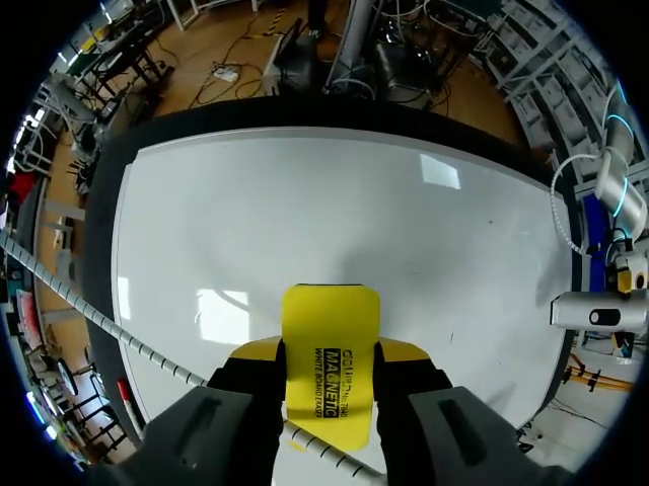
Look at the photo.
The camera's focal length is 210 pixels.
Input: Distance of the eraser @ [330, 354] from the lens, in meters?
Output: Around 0.091 meters.
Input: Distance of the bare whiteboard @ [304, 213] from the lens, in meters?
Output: Around 0.209 meters.
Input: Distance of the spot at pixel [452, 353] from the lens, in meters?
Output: Around 0.209 meters.
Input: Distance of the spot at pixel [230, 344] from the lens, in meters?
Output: Around 0.190 meters.
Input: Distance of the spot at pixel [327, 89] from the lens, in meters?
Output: Around 0.761 meters.
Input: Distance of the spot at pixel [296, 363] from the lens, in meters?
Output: Around 0.090 meters.
